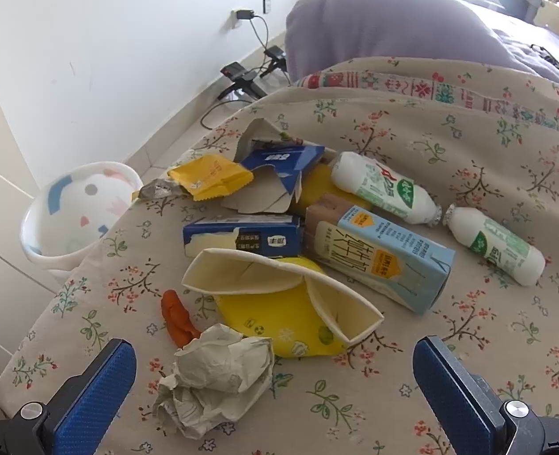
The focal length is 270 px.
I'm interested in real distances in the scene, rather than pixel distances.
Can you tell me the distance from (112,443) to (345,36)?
439 millimetres

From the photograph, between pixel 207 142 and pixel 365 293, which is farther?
pixel 207 142

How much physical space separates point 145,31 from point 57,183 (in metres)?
0.599

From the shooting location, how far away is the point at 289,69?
0.374m

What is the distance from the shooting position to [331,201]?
0.811ft

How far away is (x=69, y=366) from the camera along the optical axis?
195 millimetres

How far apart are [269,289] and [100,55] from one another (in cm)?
74.8

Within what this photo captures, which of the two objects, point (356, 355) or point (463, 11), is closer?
point (356, 355)

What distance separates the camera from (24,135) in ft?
1.505

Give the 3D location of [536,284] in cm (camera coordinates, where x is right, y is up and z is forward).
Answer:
(25.9, -5.4, 23.3)

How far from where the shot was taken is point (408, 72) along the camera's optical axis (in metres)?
0.269

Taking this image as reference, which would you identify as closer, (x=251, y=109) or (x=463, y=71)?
(x=463, y=71)

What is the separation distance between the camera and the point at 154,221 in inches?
11.88

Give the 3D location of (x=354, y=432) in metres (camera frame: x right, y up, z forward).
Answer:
(0.049, -0.133, 0.168)

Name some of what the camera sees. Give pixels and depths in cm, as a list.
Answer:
- purple pillow (387,32): 27.4 cm
- floral cloth (431,453): 15.1 cm
- flattened yellow cup (276,298): 21.2 cm
- crumpled paper ball (214,386): 15.3 cm
- orange wrapper (177,320): 21.1 cm
- light-blue milk carton (382,253): 21.6 cm

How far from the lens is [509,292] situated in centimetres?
23.1

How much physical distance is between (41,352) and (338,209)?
286 mm

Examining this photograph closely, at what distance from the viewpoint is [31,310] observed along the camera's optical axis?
438 millimetres
